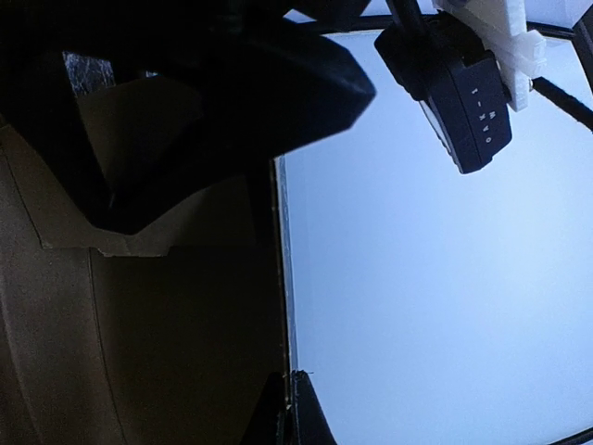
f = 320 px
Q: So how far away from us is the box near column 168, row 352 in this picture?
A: About 5.0 inches
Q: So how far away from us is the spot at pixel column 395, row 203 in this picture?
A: About 26.6 inches
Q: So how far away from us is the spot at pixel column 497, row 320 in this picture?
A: About 24.1 inches
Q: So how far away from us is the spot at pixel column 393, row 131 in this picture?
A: About 27.1 inches
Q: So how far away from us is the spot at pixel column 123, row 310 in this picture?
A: About 5.0 inches
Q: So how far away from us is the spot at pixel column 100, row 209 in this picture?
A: About 3.2 inches
